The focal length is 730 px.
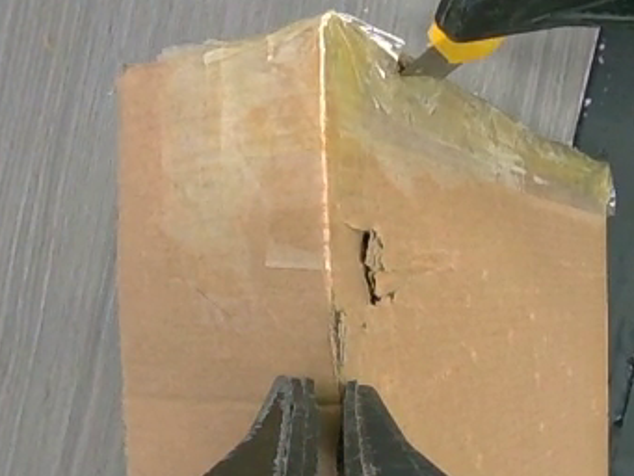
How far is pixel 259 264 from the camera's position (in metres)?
0.157

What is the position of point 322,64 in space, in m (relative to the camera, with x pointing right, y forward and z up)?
(0.001, 0.152, 0.035)

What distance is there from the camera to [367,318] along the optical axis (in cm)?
16.0

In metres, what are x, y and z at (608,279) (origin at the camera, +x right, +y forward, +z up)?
(0.160, 0.392, -0.023)

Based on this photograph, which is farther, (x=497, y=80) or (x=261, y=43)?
(x=497, y=80)

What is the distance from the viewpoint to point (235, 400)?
6.28 inches

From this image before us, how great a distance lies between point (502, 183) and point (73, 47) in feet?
0.898

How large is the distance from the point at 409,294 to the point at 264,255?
4.1cm

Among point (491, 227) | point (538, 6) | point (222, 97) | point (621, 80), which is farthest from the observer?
point (621, 80)

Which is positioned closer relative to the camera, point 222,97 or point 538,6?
point 538,6

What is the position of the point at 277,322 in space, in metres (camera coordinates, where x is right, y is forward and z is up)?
(-0.008, 0.154, -0.018)

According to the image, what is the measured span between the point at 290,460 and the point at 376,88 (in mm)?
96

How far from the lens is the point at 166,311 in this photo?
17.2 centimetres

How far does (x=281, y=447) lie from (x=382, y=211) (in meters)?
0.077

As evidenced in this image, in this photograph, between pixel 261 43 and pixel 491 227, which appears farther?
pixel 491 227

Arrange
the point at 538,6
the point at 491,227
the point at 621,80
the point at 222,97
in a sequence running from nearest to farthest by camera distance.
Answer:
1. the point at 538,6
2. the point at 222,97
3. the point at 491,227
4. the point at 621,80

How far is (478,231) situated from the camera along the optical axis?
0.217 meters

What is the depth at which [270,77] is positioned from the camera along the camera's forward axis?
0.159 m

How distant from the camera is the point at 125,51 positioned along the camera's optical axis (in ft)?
1.347

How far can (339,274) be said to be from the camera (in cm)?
15.2

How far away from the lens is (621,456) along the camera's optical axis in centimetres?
38.2

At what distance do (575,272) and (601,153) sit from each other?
116 mm

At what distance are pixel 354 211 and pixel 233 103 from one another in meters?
0.036
